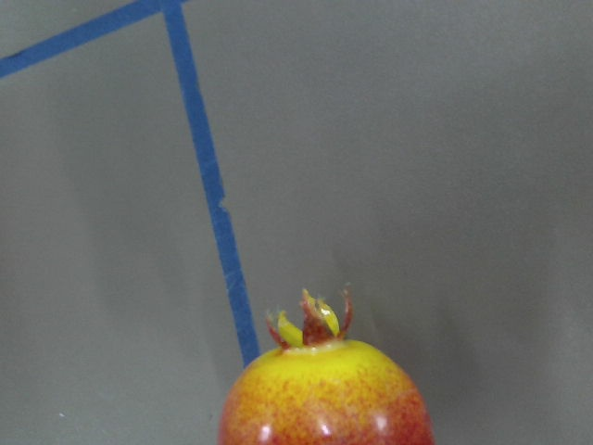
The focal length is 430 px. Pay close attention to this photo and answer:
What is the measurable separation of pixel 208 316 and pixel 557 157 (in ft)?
0.561

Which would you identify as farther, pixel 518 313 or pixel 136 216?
pixel 136 216

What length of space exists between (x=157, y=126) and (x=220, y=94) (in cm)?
3.7

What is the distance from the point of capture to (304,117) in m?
0.195

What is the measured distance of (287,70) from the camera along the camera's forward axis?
19.6 cm

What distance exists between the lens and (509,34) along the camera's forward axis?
0.173 metres

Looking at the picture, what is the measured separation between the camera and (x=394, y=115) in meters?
0.186

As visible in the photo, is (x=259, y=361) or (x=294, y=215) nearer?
(x=259, y=361)

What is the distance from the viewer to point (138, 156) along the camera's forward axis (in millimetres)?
217

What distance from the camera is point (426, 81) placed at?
0.596ft

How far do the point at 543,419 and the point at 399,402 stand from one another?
8.1 cm

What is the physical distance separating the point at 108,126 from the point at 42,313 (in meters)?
0.112

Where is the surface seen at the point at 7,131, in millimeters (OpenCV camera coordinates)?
(-160, -50, 236)

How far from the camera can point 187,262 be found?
0.214m

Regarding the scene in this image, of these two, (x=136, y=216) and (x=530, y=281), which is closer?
(x=530, y=281)

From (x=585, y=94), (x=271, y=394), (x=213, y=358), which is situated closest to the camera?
(x=271, y=394)

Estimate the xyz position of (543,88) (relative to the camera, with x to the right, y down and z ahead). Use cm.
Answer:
(9.9, -5.3, 17.1)

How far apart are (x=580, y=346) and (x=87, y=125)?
25.2cm

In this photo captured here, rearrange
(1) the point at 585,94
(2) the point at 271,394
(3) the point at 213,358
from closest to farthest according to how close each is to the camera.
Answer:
(2) the point at 271,394, (1) the point at 585,94, (3) the point at 213,358

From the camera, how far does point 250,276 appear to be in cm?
20.6

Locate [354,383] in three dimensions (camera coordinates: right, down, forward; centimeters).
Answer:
(1.9, 5.4, 14.3)

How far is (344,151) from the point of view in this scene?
192 millimetres

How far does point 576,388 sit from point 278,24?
7.99 inches
